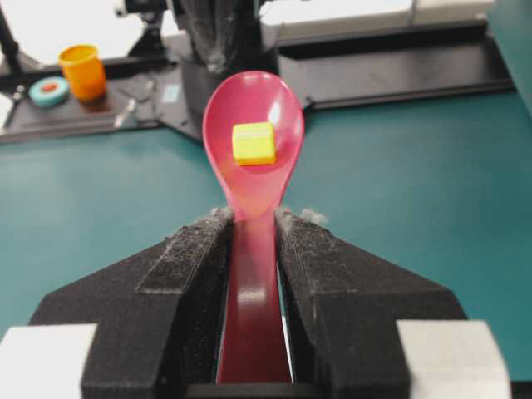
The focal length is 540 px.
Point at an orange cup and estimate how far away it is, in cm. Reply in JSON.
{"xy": [82, 71], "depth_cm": 75.4}
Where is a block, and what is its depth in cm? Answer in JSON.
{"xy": [253, 143], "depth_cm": 18.5}
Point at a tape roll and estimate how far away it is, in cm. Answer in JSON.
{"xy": [50, 91], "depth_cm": 79.7}
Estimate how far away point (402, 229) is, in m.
0.55
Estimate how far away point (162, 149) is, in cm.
67.7
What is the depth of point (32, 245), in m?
0.57
